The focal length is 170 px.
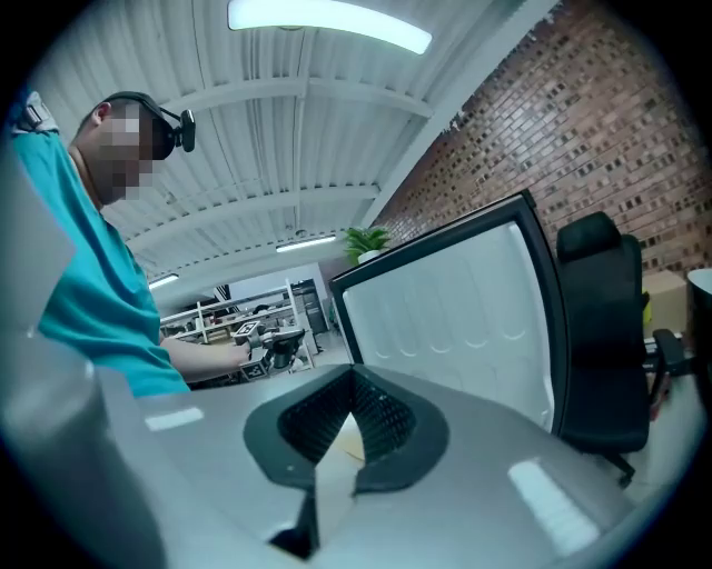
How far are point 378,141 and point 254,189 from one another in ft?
5.501

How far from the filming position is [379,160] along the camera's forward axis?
2.039 m

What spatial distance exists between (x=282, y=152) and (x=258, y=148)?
0.260 m

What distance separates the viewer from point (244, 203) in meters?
1.830

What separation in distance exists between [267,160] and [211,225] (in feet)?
4.404

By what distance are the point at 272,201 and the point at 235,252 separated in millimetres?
1591

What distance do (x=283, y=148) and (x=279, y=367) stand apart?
2.068 m

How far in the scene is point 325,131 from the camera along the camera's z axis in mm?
1425

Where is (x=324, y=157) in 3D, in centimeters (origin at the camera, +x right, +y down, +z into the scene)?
(-38.8, -151.8, 174.6)

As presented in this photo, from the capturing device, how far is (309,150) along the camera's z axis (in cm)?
159.4

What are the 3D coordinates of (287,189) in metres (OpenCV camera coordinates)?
(-0.933, -1.265, 2.025)

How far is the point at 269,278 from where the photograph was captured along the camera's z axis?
3158 mm

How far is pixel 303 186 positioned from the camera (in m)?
2.069

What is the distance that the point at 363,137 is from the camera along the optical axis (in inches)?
63.79

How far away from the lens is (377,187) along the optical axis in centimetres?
259.8

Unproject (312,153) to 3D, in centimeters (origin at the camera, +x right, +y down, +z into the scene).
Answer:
(-51.5, -149.8, 164.7)

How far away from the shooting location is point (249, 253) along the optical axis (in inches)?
115.72

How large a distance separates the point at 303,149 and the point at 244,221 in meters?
1.432
